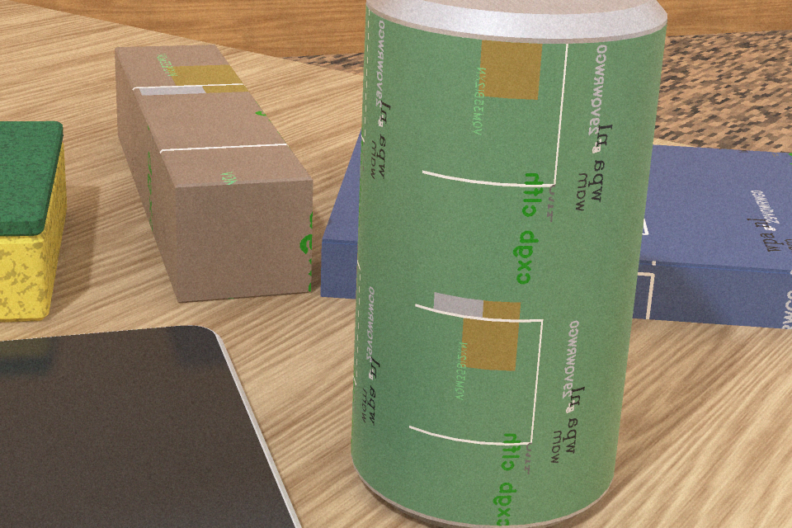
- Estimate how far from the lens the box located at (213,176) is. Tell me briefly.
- The box located at (213,176) appears at a camera distance of 42.4 centimeters.
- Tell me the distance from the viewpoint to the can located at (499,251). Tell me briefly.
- In this image, the depth of the can located at (499,251) is roughly 28.6 centimeters.
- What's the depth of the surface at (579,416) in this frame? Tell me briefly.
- The distance from the camera to the surface at (579,416) is 30.7 centimeters.
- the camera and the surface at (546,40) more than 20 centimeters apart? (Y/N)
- Y
